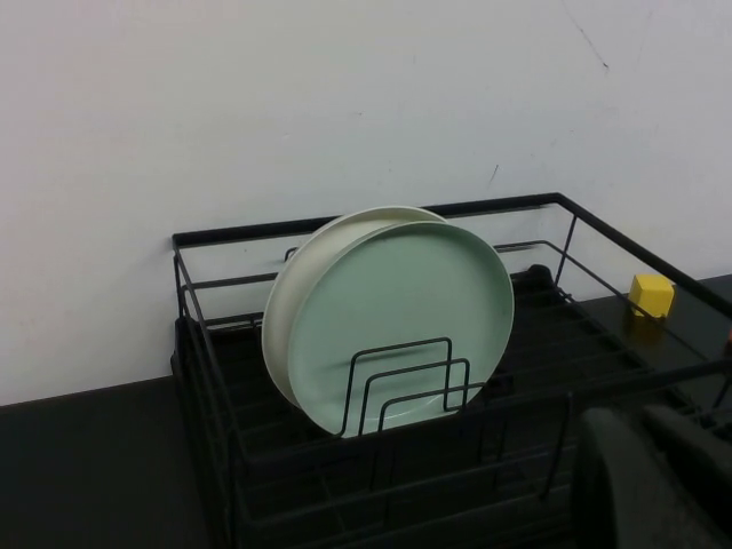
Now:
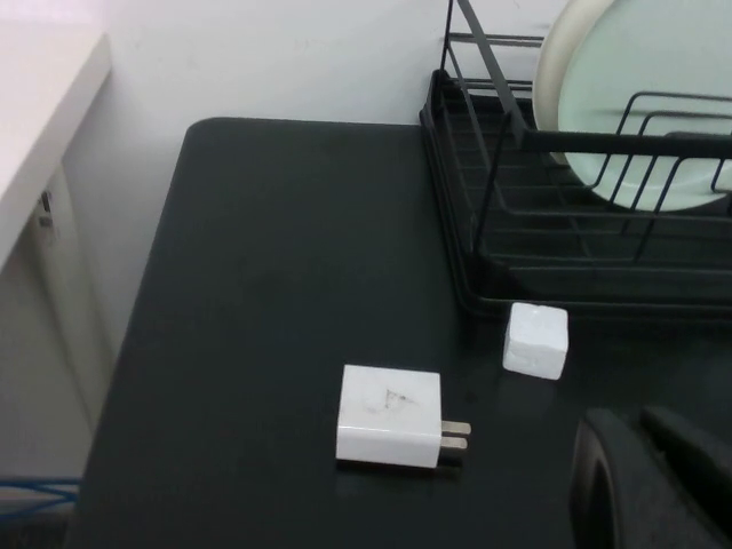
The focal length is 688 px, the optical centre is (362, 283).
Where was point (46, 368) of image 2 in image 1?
out of view
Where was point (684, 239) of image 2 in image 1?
[429, 465]
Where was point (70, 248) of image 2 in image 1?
out of view
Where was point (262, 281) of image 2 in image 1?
out of view
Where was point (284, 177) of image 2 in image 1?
[25, 484]
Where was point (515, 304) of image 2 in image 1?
out of view
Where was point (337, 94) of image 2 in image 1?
[80, 359]
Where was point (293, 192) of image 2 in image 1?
[36, 503]
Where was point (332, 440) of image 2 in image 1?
out of view
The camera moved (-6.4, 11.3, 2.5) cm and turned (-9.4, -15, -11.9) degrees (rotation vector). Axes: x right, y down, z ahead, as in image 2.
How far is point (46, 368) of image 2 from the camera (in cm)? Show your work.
In image 1: out of view, so can't triangulate
Estimated depth ≈ 90.9 cm
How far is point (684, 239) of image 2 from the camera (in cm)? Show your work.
In image 1: (429, 465)
Lens distortion: small
Corrected for the turn = (429, 465) rotated by (9.4, 15, 11.9) degrees = (584, 384)
Shift in y = 384 - 239 = 145 px
Pixels from centre = 384 - 283 = 101 px
Depth = (focal length * move down - pixels from centre * move ahead) / shift = (688 * 11.3 - 101 * 2.5) / 145 = (7774.4 - 252.5) / 145 = 7521.9 / 145 = 51.9 cm
